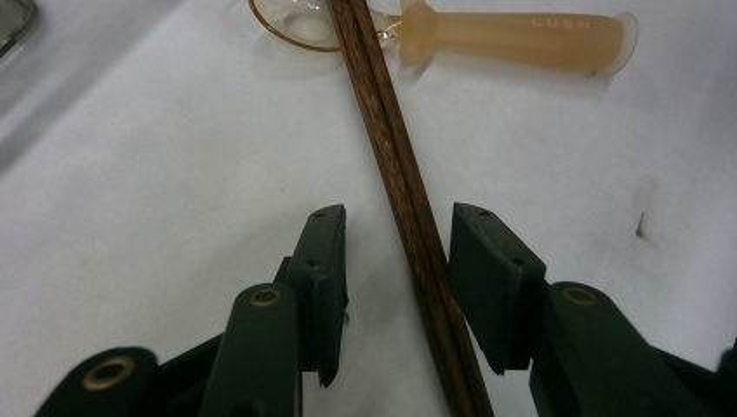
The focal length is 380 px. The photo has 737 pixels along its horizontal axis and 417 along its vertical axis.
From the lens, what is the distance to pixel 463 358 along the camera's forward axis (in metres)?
0.111

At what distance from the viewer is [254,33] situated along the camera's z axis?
13.0 centimetres

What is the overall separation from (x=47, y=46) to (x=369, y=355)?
0.141 m

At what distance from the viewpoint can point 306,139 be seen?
0.407 feet

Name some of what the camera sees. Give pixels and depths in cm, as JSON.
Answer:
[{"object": "chopsticks", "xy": [409, 226], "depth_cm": 11.7}]

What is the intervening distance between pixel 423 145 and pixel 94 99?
4.21 inches

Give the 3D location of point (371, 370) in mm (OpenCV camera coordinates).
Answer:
(1, 48, 111)

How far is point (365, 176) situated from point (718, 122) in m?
0.143

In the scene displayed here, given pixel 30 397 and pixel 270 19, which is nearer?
pixel 30 397

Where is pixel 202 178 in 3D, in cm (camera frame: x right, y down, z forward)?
(-5.1, -0.9, 11.7)

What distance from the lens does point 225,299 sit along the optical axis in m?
0.110

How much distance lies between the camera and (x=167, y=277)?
0.110m

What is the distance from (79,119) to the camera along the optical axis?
0.116m

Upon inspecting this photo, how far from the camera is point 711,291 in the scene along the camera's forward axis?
0.131 m

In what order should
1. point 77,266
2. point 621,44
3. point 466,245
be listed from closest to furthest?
point 466,245 → point 77,266 → point 621,44

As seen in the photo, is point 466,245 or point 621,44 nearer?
point 466,245

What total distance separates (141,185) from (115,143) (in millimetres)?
16

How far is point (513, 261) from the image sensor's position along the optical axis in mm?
71
